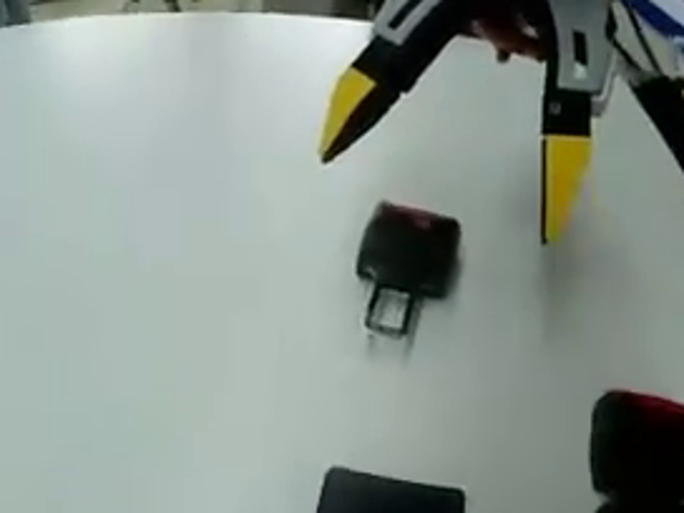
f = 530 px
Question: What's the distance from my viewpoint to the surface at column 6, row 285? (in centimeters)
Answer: 26.3 centimeters

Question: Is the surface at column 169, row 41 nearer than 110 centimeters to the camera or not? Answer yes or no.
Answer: yes

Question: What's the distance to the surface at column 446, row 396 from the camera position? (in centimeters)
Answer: 22.9 centimeters

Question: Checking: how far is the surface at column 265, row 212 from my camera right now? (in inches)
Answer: 12.6 inches

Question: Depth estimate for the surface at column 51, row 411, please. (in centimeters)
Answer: 20.6 centimeters

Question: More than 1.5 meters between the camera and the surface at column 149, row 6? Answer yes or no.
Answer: yes

